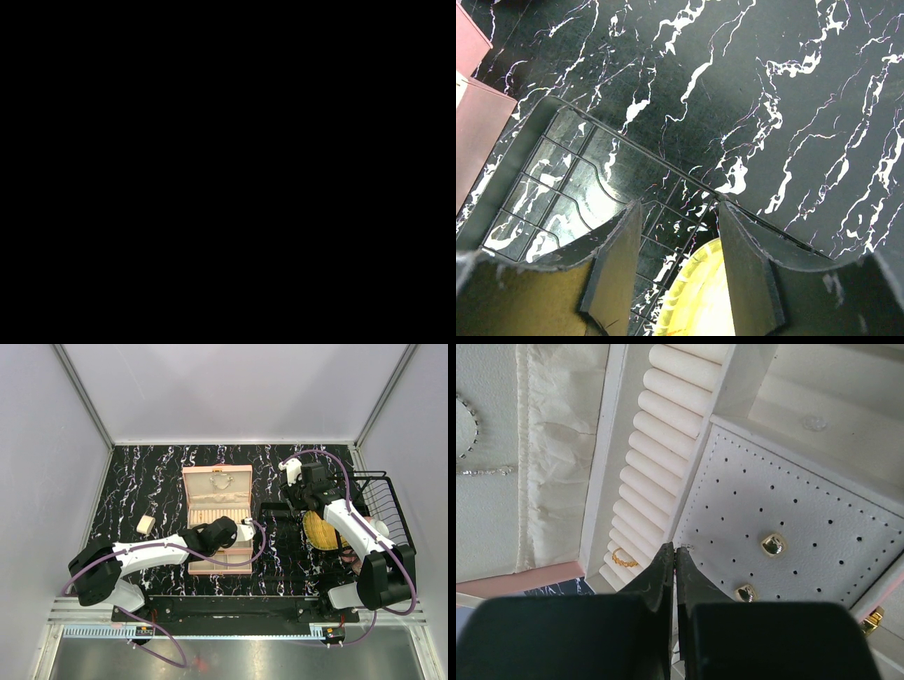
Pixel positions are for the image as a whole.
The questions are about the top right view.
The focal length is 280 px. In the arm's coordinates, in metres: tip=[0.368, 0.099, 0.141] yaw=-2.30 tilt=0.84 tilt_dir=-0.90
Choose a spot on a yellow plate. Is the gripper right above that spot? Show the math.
Yellow plate: at (694, 294)
Where the gripper would land: (658, 183)
Error right in the picture ≈ 0.029 m
Error up in the picture ≈ -0.099 m
Picture right, in the arm's axes = (cos(yaw), sin(yaw)) = (cos(-2.30), sin(-2.30)) = (-0.666, -0.746)
Picture up, in the arm's axes = (-sin(yaw), cos(yaw)) = (0.746, -0.666)
Move = error right × picture right + error up × picture up = 0.029 × (-0.666, -0.746) + (-0.099) × (0.746, -0.666) = (-0.093, 0.044) m
Goal = tip + move = (0.368, 0.099) + (-0.093, 0.044) = (0.275, 0.143) m
Distance to move = √((-0.093)² + 0.044²) = 0.103 m
Lined up (within 0.02 m)? 0.103 ≥ 0.02, so no
